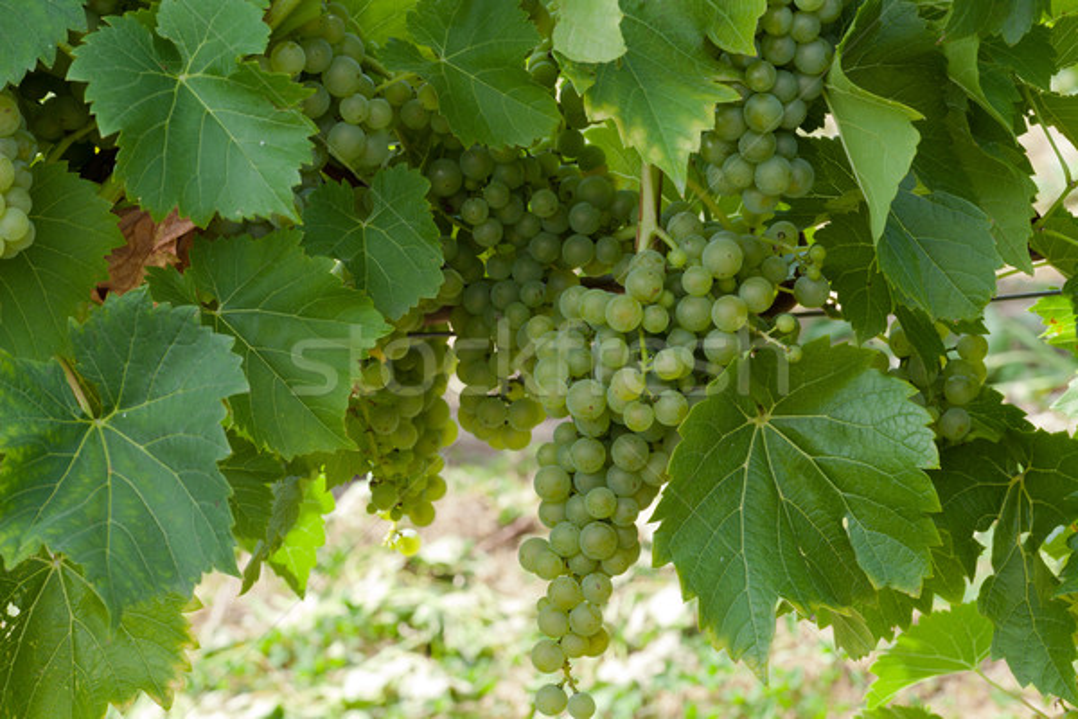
Prompt: Would a 29cm slot accommodate the grape leaf located at (798,493) widthwise? Yes or no?
Response: yes

Prompt: How wide must the gripper open to fit around the bunch of green grapes located at (518,268)? (in centimeters) Leave out the unit.
Response: 7.7

Prompt: How far is the grape leaf located at (798,493) from the bunch of green grapes located at (518,268)? (in centimeters) Leave out the unit.
Response: 15.9

